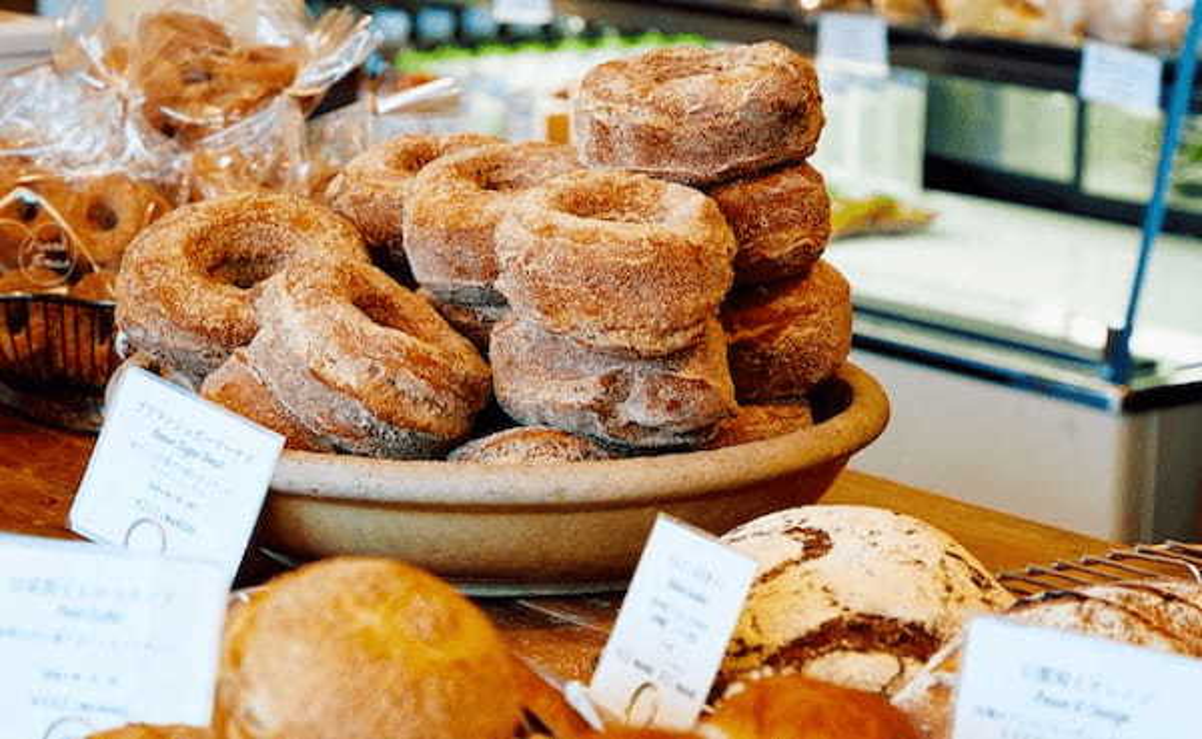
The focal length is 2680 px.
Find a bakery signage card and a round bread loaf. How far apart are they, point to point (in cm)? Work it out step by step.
Bakery signage card: at (175, 475), depth ≈ 100.7 cm
Round bread loaf: at (852, 595), depth ≈ 91.5 cm
Difference in the image plane ≈ 24.9 cm
Depth difference = 100.7 - 91.5 = 9.2 cm
Distance = sqrt(difference in the image plane^2 + depth difference^2) = sqrt(24.9^2 + 9.2^2) = 26.5 cm
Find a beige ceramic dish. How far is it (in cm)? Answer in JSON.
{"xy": [555, 503], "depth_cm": 98.3}
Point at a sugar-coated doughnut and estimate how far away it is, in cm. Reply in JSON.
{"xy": [219, 273], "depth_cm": 110.8}
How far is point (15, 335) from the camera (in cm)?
121.8
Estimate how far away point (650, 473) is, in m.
0.989
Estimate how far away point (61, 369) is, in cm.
121.8
